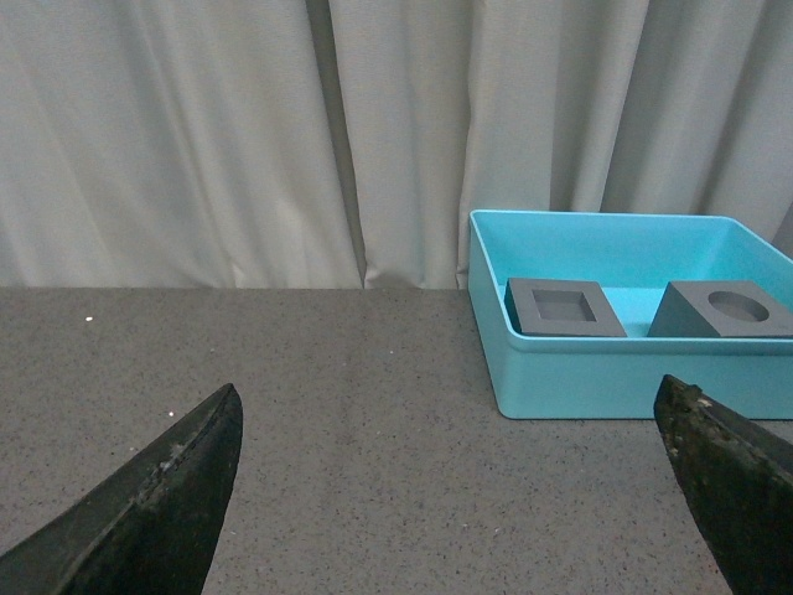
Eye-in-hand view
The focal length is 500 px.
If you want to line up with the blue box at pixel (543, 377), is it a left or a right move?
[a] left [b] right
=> b
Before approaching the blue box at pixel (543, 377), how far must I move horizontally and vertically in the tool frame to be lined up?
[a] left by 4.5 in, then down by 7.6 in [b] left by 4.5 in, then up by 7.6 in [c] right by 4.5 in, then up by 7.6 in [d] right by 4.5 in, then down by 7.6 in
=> d
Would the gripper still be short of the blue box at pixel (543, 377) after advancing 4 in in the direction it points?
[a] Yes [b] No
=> a
